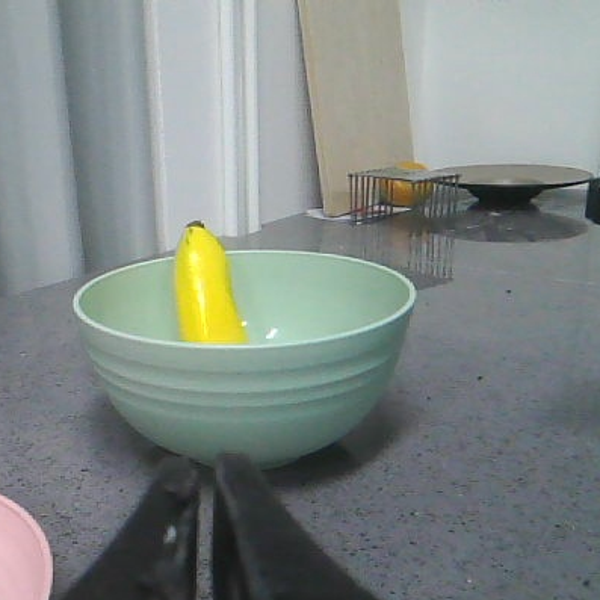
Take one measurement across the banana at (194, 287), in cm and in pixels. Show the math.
True span ≈ 3.7 cm
Edges: (175, 293), (229, 279)
Span in pixels = √((229 − 175)² + (293 − 279)²) = 56 px
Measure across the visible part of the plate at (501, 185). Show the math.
True span ≈ 6.3 cm
Edges: (512, 165), (512, 204)
Span in pixels = 204 − 165 = 39 px
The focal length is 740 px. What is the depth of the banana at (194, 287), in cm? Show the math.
Distance from the camera = focal length × true span ÷ span in pixels = 740 × 3.7 ÷ 56 = 48.9 cm
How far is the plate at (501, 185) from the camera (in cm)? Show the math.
Distance from the camera = focal length × true span ÷ span in pixels = 740 × 6.3 ÷ 39 = 119.5 cm
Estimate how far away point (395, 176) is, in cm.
113.4
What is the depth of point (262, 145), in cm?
105.6
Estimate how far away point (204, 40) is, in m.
0.94
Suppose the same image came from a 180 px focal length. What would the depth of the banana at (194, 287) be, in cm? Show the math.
Distance from the camera = focal length × true span ÷ span in pixels = 180 × 3.7 ÷ 56 = 11.9 cm
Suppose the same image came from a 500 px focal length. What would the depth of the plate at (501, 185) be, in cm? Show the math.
Distance from the camera = focal length × true span ÷ span in pixels = 500 × 6.3 ÷ 39 = 80.8 cm
